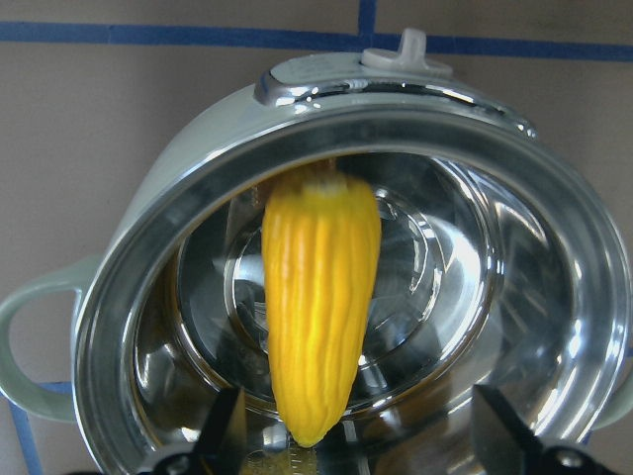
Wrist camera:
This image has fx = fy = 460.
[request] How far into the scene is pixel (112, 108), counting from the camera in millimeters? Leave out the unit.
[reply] 265
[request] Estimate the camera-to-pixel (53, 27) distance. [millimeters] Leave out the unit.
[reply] 245
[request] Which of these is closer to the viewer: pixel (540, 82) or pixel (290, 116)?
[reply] pixel (290, 116)
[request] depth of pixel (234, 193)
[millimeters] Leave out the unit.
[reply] 162
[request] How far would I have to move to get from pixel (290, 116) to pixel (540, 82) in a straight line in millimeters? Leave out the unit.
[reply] 212
